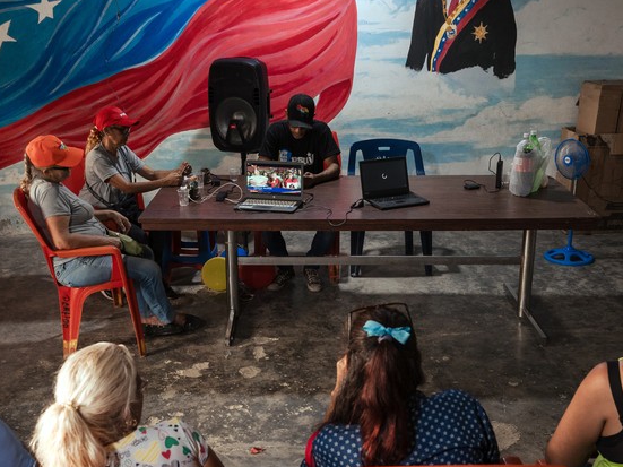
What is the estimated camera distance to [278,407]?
351 cm

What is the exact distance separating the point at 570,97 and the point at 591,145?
51cm

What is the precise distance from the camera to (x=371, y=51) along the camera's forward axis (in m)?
6.05

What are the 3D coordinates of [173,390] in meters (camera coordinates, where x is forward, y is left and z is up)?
(3.68, 0.67, -0.76)

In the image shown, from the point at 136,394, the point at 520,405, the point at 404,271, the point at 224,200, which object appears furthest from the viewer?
the point at 404,271

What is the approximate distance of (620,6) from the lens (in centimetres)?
599

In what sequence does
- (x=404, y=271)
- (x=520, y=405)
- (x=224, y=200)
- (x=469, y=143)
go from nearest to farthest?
1. (x=520, y=405)
2. (x=224, y=200)
3. (x=404, y=271)
4. (x=469, y=143)

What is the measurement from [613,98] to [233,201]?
330 centimetres

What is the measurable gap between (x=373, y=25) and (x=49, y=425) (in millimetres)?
4882

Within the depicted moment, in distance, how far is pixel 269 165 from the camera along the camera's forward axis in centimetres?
420

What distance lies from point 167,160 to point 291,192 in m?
2.35

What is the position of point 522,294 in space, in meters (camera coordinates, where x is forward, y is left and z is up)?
(4.33, -1.20, -0.35)

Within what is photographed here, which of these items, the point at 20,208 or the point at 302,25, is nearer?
the point at 20,208

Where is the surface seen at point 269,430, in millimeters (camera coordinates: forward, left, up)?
(3315, 182, -858)

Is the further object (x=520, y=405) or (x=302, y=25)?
(x=302, y=25)

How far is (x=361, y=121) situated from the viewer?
619cm

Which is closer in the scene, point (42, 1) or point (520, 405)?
point (520, 405)

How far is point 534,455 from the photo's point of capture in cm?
311

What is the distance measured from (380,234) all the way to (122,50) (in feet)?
8.25

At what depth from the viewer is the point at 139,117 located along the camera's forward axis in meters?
6.16

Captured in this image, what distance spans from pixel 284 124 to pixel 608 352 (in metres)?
2.36

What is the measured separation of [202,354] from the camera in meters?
4.05

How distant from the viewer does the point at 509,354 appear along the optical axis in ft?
13.1
